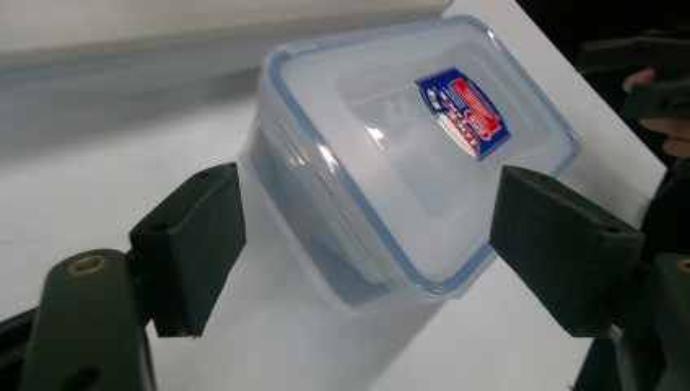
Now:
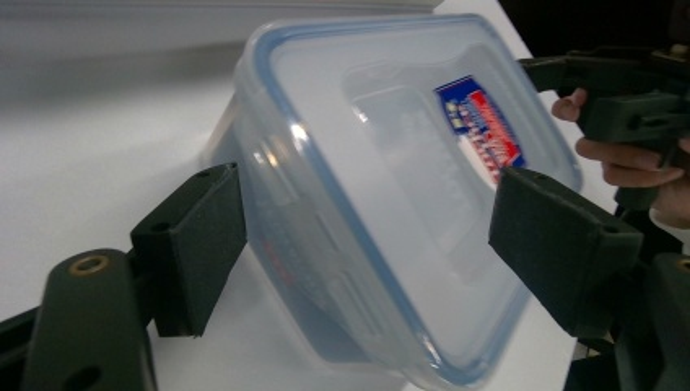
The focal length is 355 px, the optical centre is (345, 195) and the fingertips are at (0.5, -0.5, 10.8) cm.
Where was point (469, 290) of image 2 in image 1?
[448, 229]
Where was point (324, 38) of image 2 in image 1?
[320, 52]
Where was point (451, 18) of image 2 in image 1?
[441, 22]
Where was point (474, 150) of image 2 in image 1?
[453, 125]
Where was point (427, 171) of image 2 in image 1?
[407, 142]
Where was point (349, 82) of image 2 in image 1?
[343, 84]
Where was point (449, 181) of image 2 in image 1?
[426, 149]
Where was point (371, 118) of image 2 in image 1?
[363, 109]
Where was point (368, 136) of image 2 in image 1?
[359, 123]
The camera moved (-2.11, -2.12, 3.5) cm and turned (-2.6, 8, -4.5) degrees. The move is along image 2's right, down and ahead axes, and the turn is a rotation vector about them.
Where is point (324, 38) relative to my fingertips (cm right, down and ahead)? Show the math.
Same point in image 1: (320, 52)
Lens distortion: small
With the camera's turn undone = (320, 52) rotated by (2.6, -8, 4.5) degrees = (281, 27)
Shift in x = 281 − 324 = -43 px
Pixels from centre = 281 − 345 = -64 px
Depth = (focal length × move right − pixels from centre × move ahead) / shift = (355 × (-2.11) − (-64) × 3.5) / (-43) = (-749.05 − (-224)) / (-43) = -525.05 / (-43) = 12.2 cm
Right of the camera = (x − centre x) × depth / focal length = (324 − 345) × 12.2 / 355 = -0.7 cm
Down from the camera = (y − centre y) × depth / focal length = (38 − 195) × 12.2 / 355 = -5.4 cm
From the fingertips = (right, down, depth) − fingertips = (-0.7, -5.4, 12.2) − (0.5, -0.5, 10.8) = (-1.2, -4.9, 1.4) cm
Is that point where the fingertips would close? no
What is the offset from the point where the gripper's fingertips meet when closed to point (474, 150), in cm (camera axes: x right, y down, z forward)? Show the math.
Same point in image 1: (453, 125)
Lens distortion: small
With the camera's turn undone = (453, 125) rotated by (2.6, -8, 4.5) degrees = (407, 117)
Shift in x = 407 − 474 = -67 px
Pixels from centre = 407 − 345 = 62 px
Depth = (focal length × move right − pixels from centre × move ahead) / shift = (355 × (-2.11) − 62 × 3.5) / (-67) = (-749.05 − 217) / (-67) = -966.05 / (-67) = 14.4 cm
Right of the camera = (x − centre x) × depth / focal length = (474 − 345) × 14.4 / 355 = 5.2 cm
Down from the camera = (y − centre y) × depth / focal length = (150 − 195) × 14.4 / 355 = -1.8 cm
From the fingertips = (right, down, depth) − fingertips = (5.2, -1.8, 14.4) − (0.5, -0.5, 10.8) = (4.7, -1.3, 3.6) cm
Is that point where the fingertips would close? no
